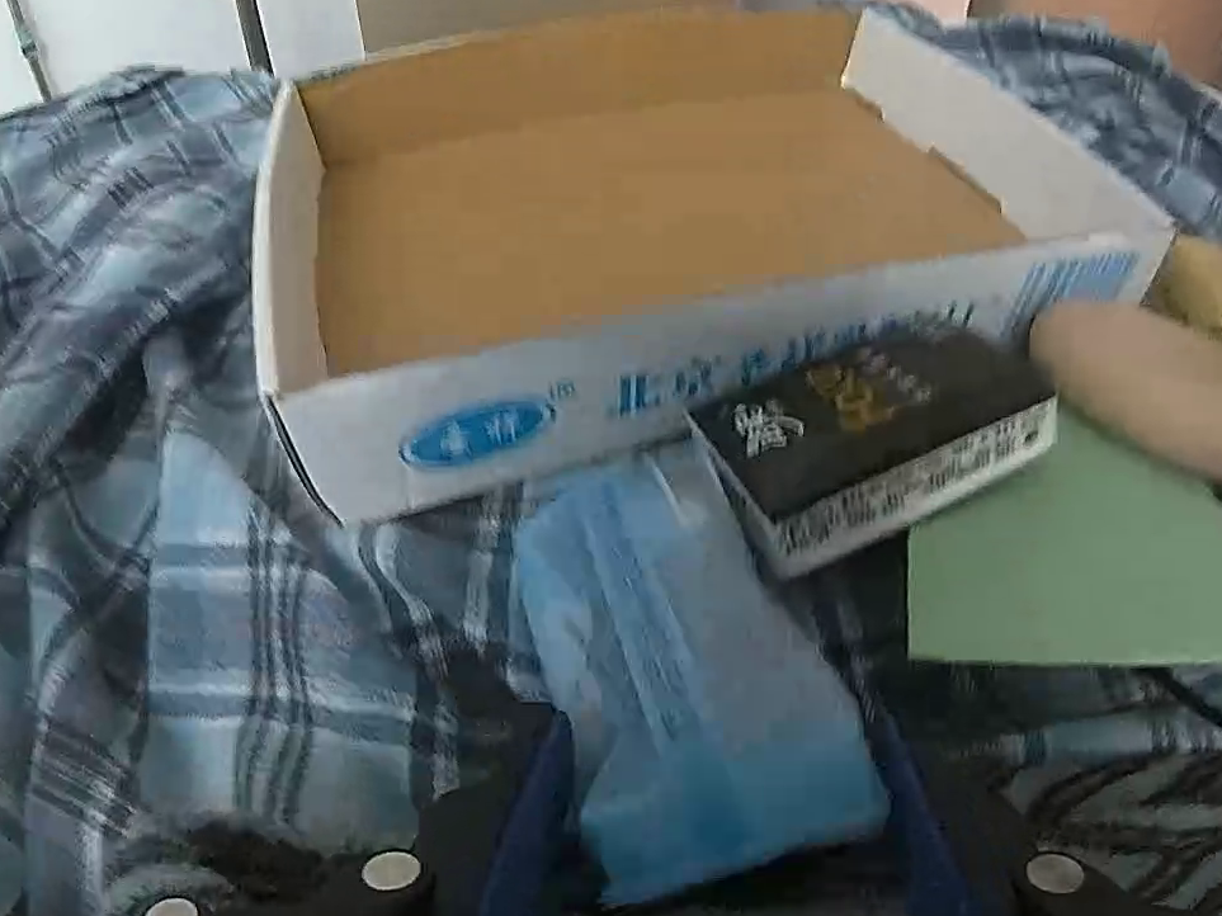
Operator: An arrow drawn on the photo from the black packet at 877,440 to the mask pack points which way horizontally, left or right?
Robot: left
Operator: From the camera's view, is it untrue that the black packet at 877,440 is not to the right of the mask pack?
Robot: yes
